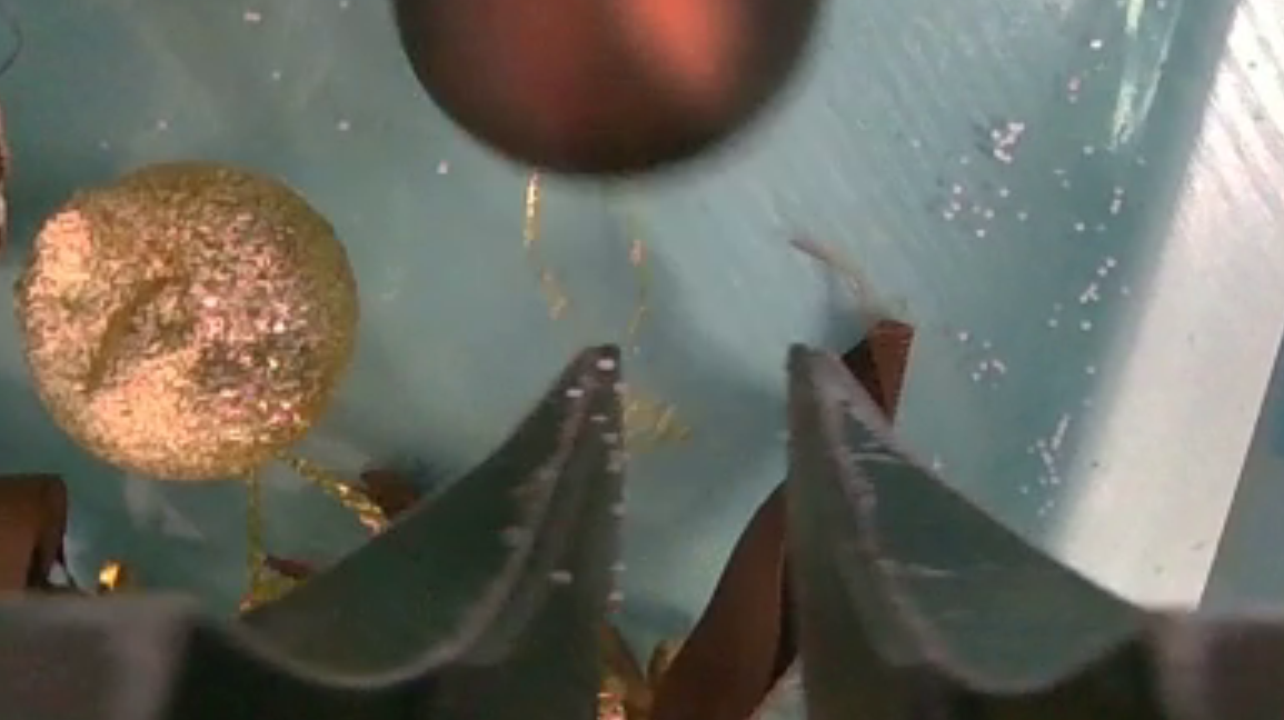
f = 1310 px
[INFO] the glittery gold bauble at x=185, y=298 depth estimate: 14.4 centimetres
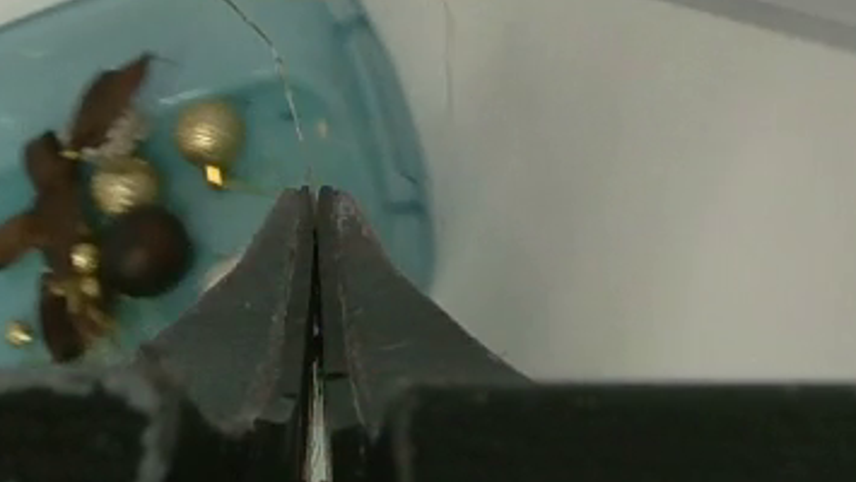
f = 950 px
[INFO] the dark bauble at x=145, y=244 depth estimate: 47.4 centimetres
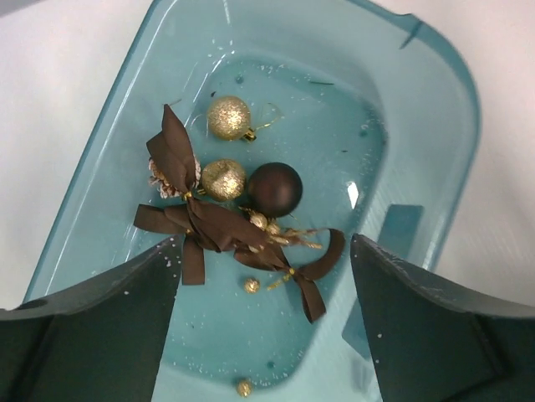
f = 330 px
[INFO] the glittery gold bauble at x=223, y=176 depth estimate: 27.1 centimetres
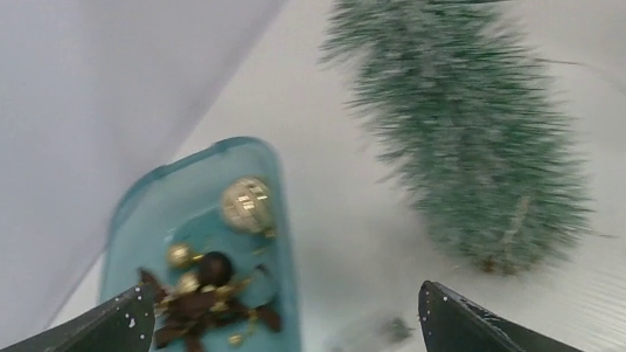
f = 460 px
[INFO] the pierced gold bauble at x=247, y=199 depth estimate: 53.9 centimetres
